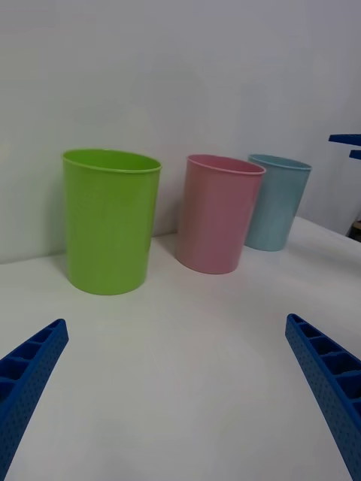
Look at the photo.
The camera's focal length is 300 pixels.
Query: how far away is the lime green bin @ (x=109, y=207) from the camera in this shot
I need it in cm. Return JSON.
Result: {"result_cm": 42.3}
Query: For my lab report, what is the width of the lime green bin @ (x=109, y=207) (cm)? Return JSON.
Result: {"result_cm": 13.4}
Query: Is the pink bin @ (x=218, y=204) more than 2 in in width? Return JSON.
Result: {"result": true}
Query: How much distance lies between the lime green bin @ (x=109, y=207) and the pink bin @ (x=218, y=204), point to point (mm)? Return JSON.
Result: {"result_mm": 199}
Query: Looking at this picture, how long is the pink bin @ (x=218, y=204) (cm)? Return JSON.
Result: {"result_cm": 24.9}
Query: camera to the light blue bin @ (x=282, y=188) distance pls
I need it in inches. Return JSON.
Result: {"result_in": 25.8}
